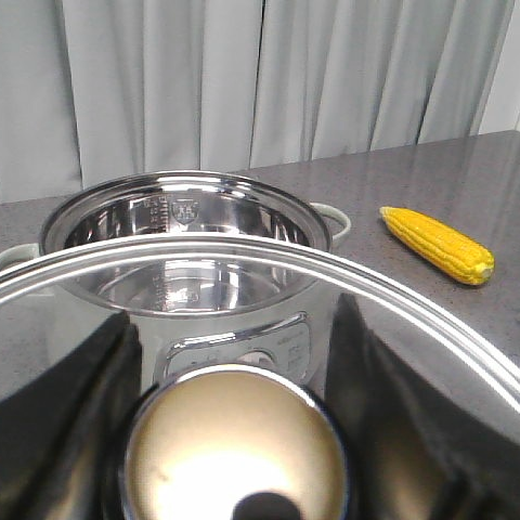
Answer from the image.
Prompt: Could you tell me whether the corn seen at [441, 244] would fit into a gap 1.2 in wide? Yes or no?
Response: No

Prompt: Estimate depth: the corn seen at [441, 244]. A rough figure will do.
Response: Looks like 25 in.

